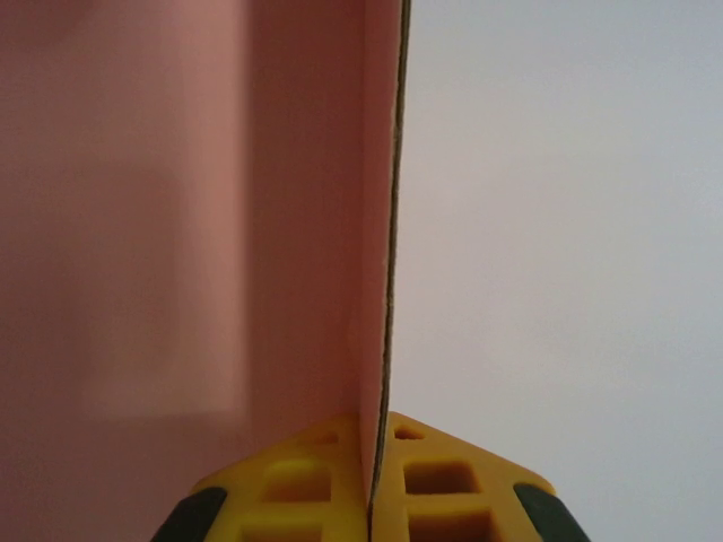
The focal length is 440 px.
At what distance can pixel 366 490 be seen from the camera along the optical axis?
0.208ft

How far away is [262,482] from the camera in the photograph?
67mm

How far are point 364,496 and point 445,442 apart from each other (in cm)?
2.0

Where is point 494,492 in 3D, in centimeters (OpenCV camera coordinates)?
(1.8, 3.1, 6.2)

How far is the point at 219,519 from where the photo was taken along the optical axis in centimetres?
5.7

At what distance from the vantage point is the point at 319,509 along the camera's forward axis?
59 mm

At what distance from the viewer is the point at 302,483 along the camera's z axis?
0.07 m

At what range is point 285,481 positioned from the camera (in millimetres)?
71

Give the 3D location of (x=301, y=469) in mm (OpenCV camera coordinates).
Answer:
(-10, 32, 72)

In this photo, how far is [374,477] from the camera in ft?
0.21

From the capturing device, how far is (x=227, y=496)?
0.06 m
